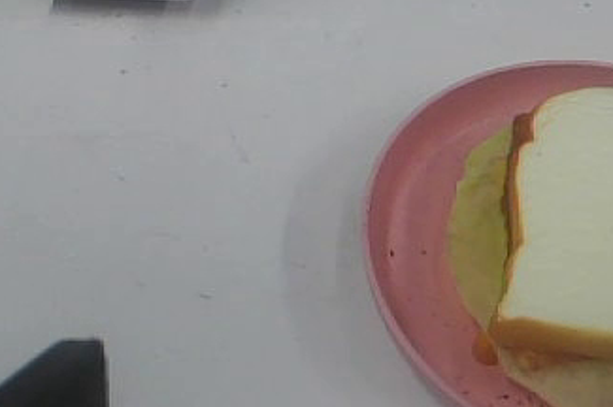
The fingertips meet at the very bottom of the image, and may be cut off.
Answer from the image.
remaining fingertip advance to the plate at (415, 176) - 31.2 centimeters
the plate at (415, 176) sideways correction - right by 2.3 centimeters
